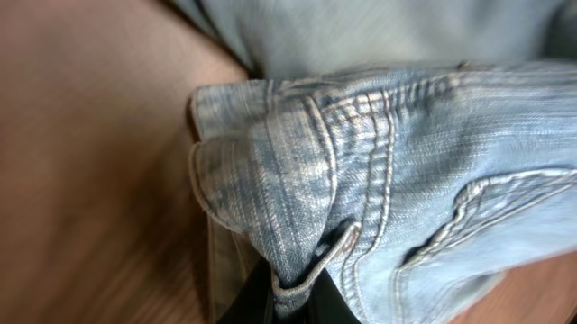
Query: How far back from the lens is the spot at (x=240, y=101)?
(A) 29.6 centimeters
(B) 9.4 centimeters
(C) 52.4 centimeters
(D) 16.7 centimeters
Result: (D) 16.7 centimeters
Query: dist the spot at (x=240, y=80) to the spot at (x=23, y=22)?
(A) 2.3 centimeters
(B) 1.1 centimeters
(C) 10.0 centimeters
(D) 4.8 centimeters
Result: (C) 10.0 centimeters
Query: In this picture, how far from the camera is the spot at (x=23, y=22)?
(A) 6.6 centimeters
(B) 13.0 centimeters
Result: (B) 13.0 centimeters
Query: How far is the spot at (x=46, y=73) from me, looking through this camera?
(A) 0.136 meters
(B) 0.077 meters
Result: (A) 0.136 meters
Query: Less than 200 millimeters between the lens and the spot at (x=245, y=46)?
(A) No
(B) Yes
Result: (B) Yes
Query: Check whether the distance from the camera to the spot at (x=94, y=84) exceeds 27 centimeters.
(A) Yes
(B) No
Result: (B) No
